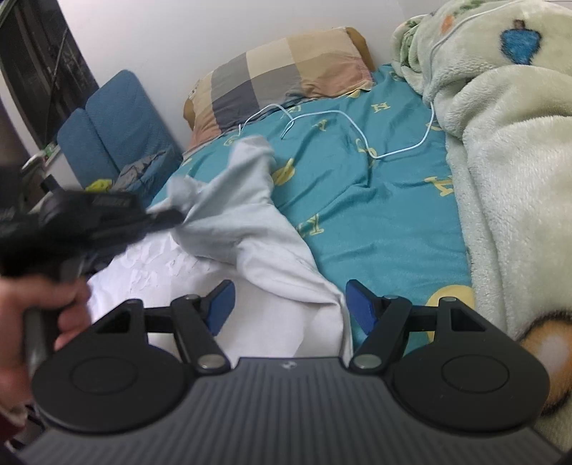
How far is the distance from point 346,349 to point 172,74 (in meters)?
1.374

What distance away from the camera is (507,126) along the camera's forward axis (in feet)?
0.438

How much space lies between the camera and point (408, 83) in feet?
1.961

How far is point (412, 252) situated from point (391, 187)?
0.408 feet

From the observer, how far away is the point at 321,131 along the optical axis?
586 millimetres

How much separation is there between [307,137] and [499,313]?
520 millimetres

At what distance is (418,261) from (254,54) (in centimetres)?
100.1

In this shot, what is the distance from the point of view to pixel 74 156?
114.7 cm

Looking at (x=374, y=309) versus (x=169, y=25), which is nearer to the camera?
(x=374, y=309)

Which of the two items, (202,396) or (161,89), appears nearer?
(202,396)

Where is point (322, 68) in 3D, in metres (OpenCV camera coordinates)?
(0.111, -0.534, 0.812)

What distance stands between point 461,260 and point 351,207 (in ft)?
0.539

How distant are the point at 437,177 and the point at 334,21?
1.035 m

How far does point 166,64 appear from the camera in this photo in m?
1.043

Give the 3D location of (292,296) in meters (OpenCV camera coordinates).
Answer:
(0.002, 0.071, 0.246)

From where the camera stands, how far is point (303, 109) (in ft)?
2.399

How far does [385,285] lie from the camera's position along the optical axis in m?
0.249

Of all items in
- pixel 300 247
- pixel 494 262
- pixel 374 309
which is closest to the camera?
pixel 374 309

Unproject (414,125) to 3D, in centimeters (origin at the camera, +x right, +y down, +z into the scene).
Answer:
(23.6, -18.3, 44.2)

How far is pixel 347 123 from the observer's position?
22.32 inches

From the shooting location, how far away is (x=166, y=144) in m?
1.245

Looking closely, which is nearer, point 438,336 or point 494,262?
point 438,336

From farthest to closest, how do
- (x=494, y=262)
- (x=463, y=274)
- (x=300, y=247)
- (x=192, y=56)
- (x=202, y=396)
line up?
(x=192, y=56)
(x=300, y=247)
(x=463, y=274)
(x=494, y=262)
(x=202, y=396)
